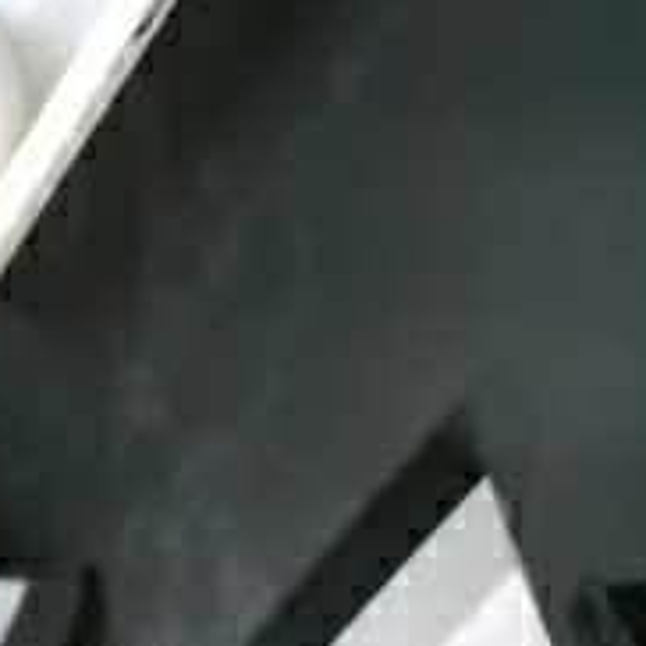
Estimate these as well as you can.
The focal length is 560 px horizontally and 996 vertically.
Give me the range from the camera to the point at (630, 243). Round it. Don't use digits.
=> Seven inches.
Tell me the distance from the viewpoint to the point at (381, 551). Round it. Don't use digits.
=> Eight inches.
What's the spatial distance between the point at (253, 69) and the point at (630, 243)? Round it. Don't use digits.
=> Five inches.
